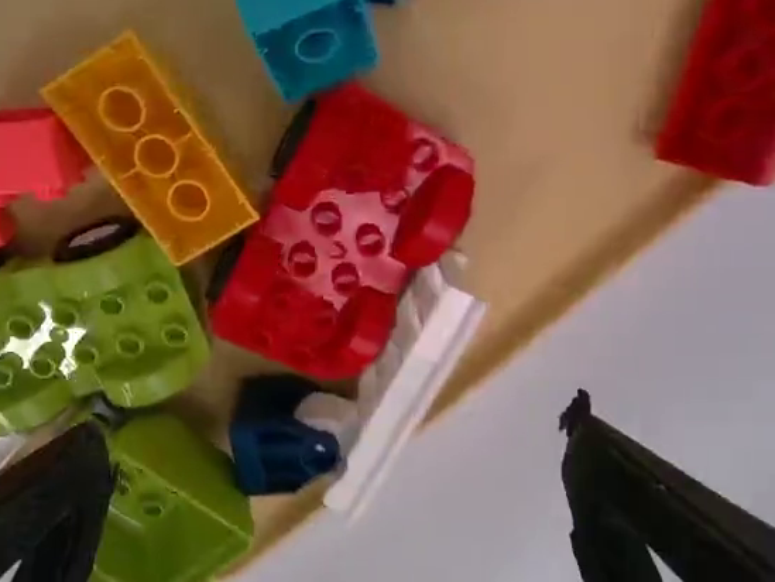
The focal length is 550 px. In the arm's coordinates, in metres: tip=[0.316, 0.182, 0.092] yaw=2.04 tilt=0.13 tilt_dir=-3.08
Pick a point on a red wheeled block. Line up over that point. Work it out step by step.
Red wheeled block: pixel (331, 243)
Going straight down, the gripper lands at: (322, 264)
Offset right in the picture ≈ 0.002 m
Offset up in the picture ≈ 0.007 m
Picture right, in the arm's axes = (cos(yaw), sin(yaw)) = (cos(2.04), sin(2.04)) = (-0.452, 0.892)
Picture up, in the arm's axes = (-sin(yaw), cos(yaw)) = (-0.892, -0.452)
Move = offset right · picture right + offset up · picture up = 0.002 · (-0.452, 0.892) + 0.007 · (-0.892, -0.452) = (-0.007, -0.001) m
Target = tip + move = (0.316, 0.182) + (-0.007, -0.001) = (0.309, 0.181) m
Length of the move = √((-0.007)² + (-0.001)²) = 0.007 m
Lined up before moving (within 0.02 m)? 0.007 < 0.02, so yes
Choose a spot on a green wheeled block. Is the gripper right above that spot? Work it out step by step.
Green wheeled block: pixel (57, 329)
Going straight down, the gripper lands at: (322, 264)
Offset right in the picture ≈ -0.090 m
Offset up in the picture ≈ -0.023 m
Picture right, in the arm's axes = (cos(yaw), sin(yaw)) = (cos(2.04), sin(2.04)) = (-0.452, 0.892)
Picture up, in the arm's axes = (-sin(yaw), cos(yaw)) = (-0.892, -0.452)
Move = offset right · picture right + offset up · picture up = -0.090 · (-0.452, 0.892) + (-0.023) · (-0.892, -0.452) = (0.061, -0.070) m
Target = tip + move = (0.316, 0.182) + (0.061, -0.070) = (0.377, 0.112) m
Length of the move = √(0.061² + (-0.070)²) = 0.093 m
Lined up (within 0.02 m)? 0.093 ≥ 0.02, so no
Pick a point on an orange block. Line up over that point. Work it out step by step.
Orange block: pixel (154, 151)
Going straight down, the gripper lands at: (322, 264)
Offset right in the picture ≈ -0.050 m
Offset up in the picture ≈ 0.037 m
Picture right, in the arm's axes = (cos(yaw), sin(yaw)) = (cos(2.04), sin(2.04)) = (-0.452, 0.892)
Picture up, in the arm's axes = (-sin(yaw), cos(yaw)) = (-0.892, -0.452)
Move = offset right · picture right + offset up · picture up = -0.050 · (-0.452, 0.892) + 0.037 · (-0.892, -0.452) = (-0.010, -0.061) m
Target = tip + move = (0.316, 0.182) + (-0.010, -0.061) = (0.306, 0.121) m
Length of the move = √((-0.010)² + (-0.061)²) = 0.062 m
Lined up before moving (within 0.02 m)? 0.062 ≥ 0.02, so no
